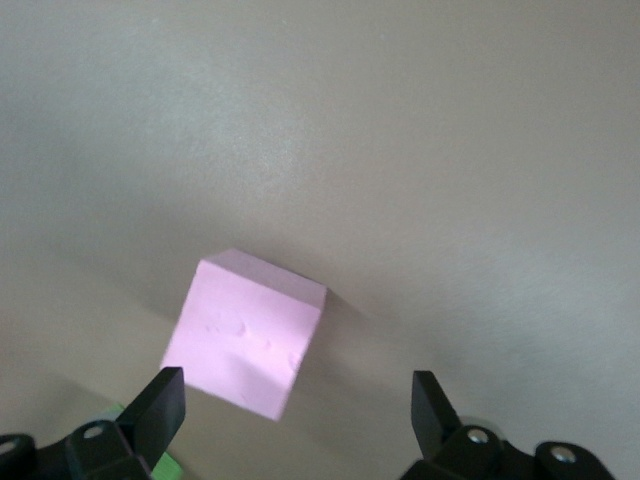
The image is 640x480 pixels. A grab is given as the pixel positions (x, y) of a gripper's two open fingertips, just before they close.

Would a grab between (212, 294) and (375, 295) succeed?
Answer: No

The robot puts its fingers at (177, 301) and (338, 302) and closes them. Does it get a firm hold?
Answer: Yes

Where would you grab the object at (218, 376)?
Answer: [[181, 293], [322, 352]]

